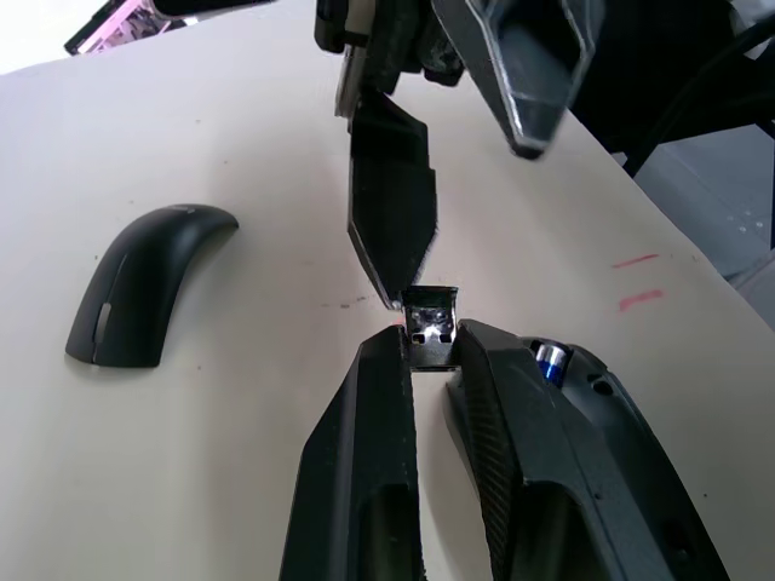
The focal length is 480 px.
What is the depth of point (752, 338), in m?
0.181
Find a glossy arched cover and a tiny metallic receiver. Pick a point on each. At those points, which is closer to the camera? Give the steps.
Glossy arched cover: pixel (144, 282), depth ≈ 22.8 cm
Tiny metallic receiver: pixel (429, 324), depth ≈ 10.5 cm
Comparison: 10.5 < 22.8
Closer: tiny metallic receiver
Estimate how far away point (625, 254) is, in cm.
21.9
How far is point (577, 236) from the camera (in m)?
0.231
